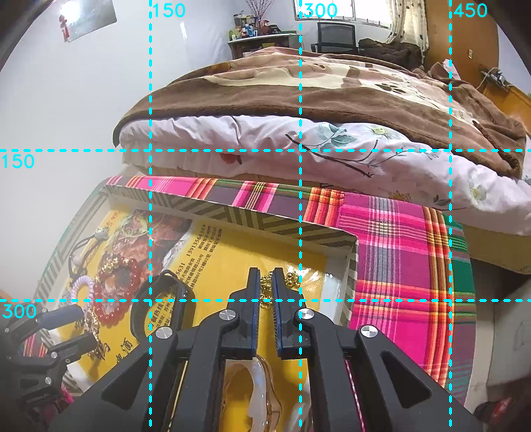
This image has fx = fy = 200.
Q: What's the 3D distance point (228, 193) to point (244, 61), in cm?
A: 90
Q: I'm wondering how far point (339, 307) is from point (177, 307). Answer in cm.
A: 11
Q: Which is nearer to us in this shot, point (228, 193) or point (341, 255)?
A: point (341, 255)
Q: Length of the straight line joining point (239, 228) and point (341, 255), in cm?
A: 9
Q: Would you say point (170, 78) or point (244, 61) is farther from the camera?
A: point (170, 78)
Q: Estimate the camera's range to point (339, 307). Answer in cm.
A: 12
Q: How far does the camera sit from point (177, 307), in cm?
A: 13
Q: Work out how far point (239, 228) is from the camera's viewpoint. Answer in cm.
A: 18
